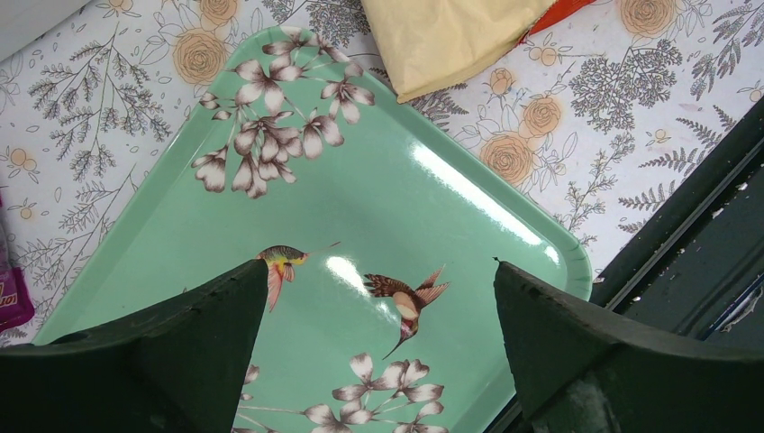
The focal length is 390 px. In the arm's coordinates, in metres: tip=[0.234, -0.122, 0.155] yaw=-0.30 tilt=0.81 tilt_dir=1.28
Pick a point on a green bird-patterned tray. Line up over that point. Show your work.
Green bird-patterned tray: pixel (309, 179)
Where the gripper would land: (382, 234)
Error right in the image ≈ -0.053 m
Error up in the image ≈ 0.040 m
Image right, in the arm's axes = (cos(yaw), sin(yaw)) = (cos(-0.30), sin(-0.30)) = (0.955, -0.296)
Image up, in the arm's axes = (-sin(yaw), cos(yaw)) = (0.296, 0.955)
Move = error right * image right + error up * image up = -0.053 * (0.955, -0.296) + 0.040 * (0.296, 0.955) = (-0.039, 0.054) m
Target = tip + move = (0.234, -0.122) + (-0.039, 0.054) = (0.195, -0.068) m
Length of the move = sqrt((-0.039)^2 + 0.054^2) = 0.067 m
Lined up before the move (within 0.02 m)? 0.067 >= 0.02, so no
